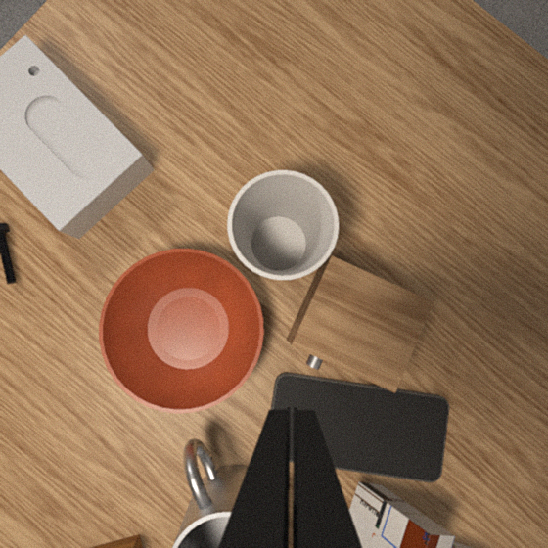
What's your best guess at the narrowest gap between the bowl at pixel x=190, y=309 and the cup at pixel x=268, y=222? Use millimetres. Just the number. 11
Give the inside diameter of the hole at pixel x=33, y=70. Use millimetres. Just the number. 9
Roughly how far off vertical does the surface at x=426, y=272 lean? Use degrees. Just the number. 90
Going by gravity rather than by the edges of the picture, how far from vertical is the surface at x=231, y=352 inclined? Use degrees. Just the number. 49
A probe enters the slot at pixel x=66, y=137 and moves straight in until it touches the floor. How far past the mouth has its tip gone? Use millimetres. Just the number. 3
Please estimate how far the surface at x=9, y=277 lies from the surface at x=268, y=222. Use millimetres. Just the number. 229
